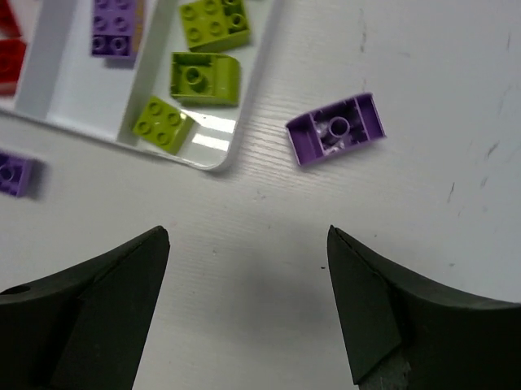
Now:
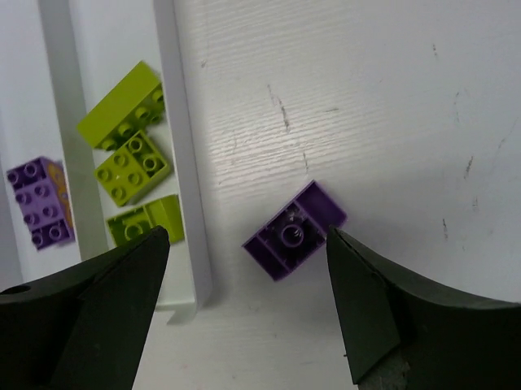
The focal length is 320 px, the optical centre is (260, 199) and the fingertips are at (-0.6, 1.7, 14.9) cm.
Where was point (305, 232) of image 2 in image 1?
[351, 128]
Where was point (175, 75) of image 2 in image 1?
out of view
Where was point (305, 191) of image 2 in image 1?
[363, 97]
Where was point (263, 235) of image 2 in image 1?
[314, 115]
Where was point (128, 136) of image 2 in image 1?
out of view
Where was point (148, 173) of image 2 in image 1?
[229, 29]
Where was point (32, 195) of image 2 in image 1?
[111, 1]
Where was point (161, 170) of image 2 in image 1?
[243, 32]
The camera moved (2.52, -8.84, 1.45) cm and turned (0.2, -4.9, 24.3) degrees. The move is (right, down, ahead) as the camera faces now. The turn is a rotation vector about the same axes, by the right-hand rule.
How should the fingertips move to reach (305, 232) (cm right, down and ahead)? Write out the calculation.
Match in image 1: (351, 128)
Lens distortion: small
With the camera's turn undone = (351, 128) rotated by (-0.2, 4.9, -24.3) degrees = (342, 90)
Shift in y = 90 − 232 = -142 px
Pixels from centre = 90 − 199 = -109 px
Depth = (focal length × move down − pixels from centre × move ahead) / shift = (320 × (-8.84) − (-109) × 1.45) / (-142) = (-2828.8 − (-158.05)) / (-142) = -2670.75 / (-142) = 18.8 cm
Right of the camera = (x − centre x) × depth / focal length = (305 − 260) × 18.8 / 320 = 2.6 cm
Down from the camera = (y − centre y) × depth / focal length = (232 − 199) × 18.8 / 320 = 1.9 cm
From the fingertips = (right, down, depth) − fingertips = (2.6, 1.9, 18.8) − (-0.6, 1.7, 14.9) = (3.2, 0.2, 3.9) cm
Between the fingers? no
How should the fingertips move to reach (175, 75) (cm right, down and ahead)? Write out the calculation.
Match in image 1: out of view, so can't triangulate
Depth ≈ 21.5 cm
Right of the camera = (x − centre x) × depth / focal length = (175 − 260) × 21.5 / 320 = -5.7 cm
Down from the camera = (y − centre y) × depth / focal length = (75 − 199) × 21.5 / 320 = -8.3 cm
From the fingertips = (right, down, depth) − fingertips = (-5.7, -8.3, 21.5) − (-0.6, 1.7, 14.9) = (-5.1, -10.0, 6.6) cm
Between the fingers? no
